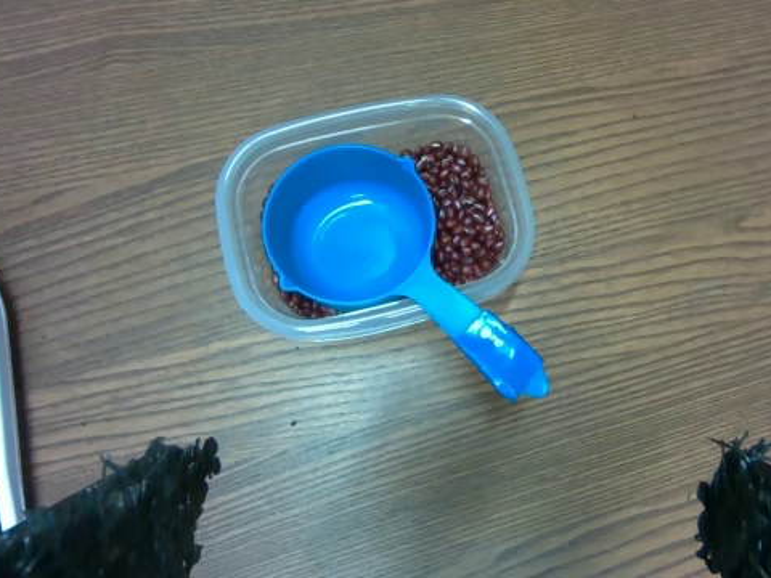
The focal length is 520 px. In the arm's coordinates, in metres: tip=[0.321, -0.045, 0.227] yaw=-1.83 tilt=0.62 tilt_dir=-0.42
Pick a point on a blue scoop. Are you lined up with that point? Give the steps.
Blue scoop: at (349, 222)
Spot straight below the gripper: (420, 408)
Offset right in the picture ≈ -0.044 m
Offset up in the picture ≈ 0.108 m
Picture right, in the arm's axes = (cos(yaw), sin(yaw)) = (cos(-1.83), sin(-1.83)) = (-0.256, -0.967)
Picture up, in the arm's axes = (-sin(yaw), cos(yaw)) = (0.967, -0.256)
Move = offset right * picture right + offset up * picture up = -0.044 * (-0.256, -0.967) + 0.108 * (0.967, -0.256) = (0.116, 0.015) m
Target = tip + move = (0.321, -0.045) + (0.116, 0.015) = (0.437, -0.030) m
Length of the move = sqrt(0.116^2 + 0.015^2) = 0.117 m
Lined up (within 0.02 m)? 0.117 >= 0.02, so no
